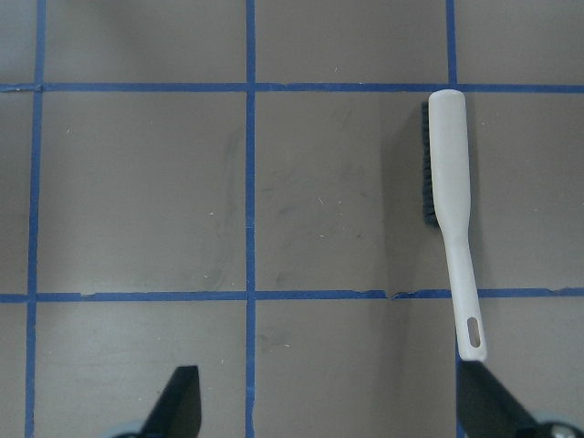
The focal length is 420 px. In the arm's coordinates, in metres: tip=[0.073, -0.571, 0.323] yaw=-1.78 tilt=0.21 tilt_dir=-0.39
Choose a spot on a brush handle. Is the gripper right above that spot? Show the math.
Brush handle: at (447, 107)
Spot straight below the gripper: (297, 301)
Error right in the picture ≈ 0.157 m
Error up in the picture ≈ 0.199 m
Picture right, in the arm's axes = (cos(yaw), sin(yaw)) = (cos(-1.78), sin(-1.78)) = (-0.208, -0.978)
Picture up, in the arm's axes = (-sin(yaw), cos(yaw)) = (0.978, -0.208)
Move = error right * picture right + error up * picture up = 0.157 * (-0.208, -0.978) + 0.199 * (0.978, -0.208) = (0.162, -0.195) m
New position = tip + move = (0.073, -0.571) + (0.162, -0.195) = (0.235, -0.766) m
Length of the move = sqrt(0.162^2 + (-0.195)^2) = 0.254 m
Lined up (within 0.02 m)? 0.254 >= 0.02, so no
